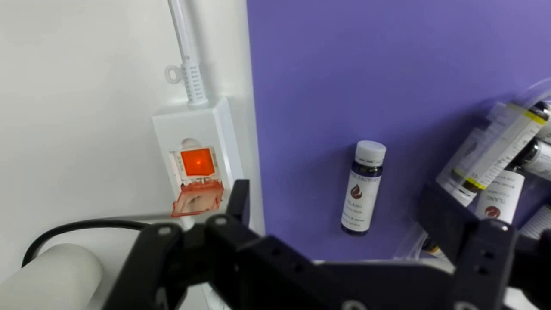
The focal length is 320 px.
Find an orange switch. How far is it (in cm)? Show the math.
Location: (196, 157)
Edges: (183, 164), (212, 161)
Size in pixels = √((212 − 183)² + (164 − 161)²) = 29 px
Physical size ≈ 2.2 cm
Distance from the camera = focal length × physical size / size in pixels = 320 × 2.2 / 29 = 24.3 cm
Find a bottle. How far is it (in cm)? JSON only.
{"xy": [366, 171], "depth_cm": 24.4}
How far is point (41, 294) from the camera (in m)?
0.251
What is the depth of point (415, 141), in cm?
25.4
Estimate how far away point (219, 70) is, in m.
0.239
